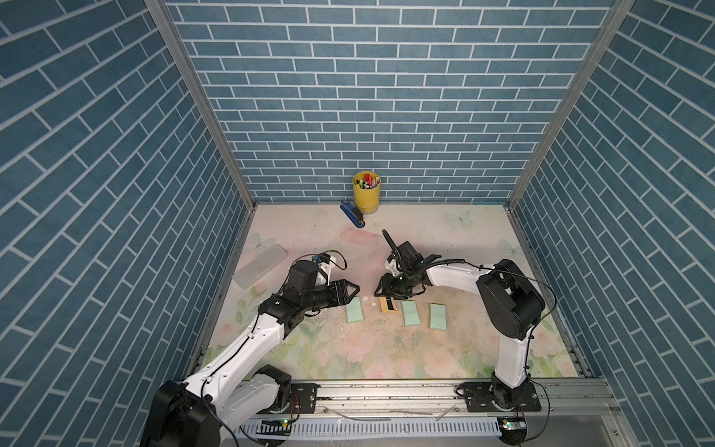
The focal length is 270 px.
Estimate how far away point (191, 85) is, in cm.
84.6
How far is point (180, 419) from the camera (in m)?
0.43
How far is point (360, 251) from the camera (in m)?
1.08
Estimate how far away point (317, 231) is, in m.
1.13
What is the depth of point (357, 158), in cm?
109.3
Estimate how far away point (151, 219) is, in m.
0.70
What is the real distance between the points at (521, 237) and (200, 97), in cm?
131.4
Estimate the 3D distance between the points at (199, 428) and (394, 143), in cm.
94.9
